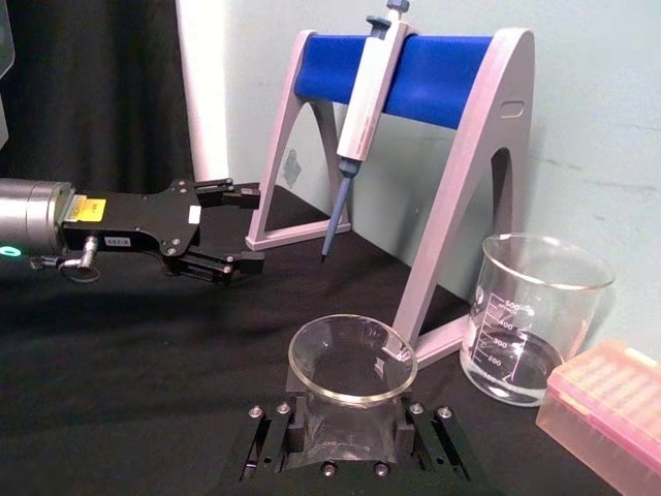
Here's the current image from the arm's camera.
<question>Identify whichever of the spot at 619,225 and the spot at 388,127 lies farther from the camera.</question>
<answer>spot at 388,127</answer>
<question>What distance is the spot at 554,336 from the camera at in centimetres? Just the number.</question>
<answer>29.9</answer>
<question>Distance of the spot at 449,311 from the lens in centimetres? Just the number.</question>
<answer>44.7</answer>
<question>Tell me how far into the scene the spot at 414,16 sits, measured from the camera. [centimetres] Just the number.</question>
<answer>45.5</answer>
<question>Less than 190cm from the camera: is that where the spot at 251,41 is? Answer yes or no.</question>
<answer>yes</answer>
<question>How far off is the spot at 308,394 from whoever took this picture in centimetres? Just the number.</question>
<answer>13.9</answer>
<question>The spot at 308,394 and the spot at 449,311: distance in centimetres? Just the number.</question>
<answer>33.9</answer>
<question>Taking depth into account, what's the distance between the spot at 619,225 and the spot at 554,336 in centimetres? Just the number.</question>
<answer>10.9</answer>
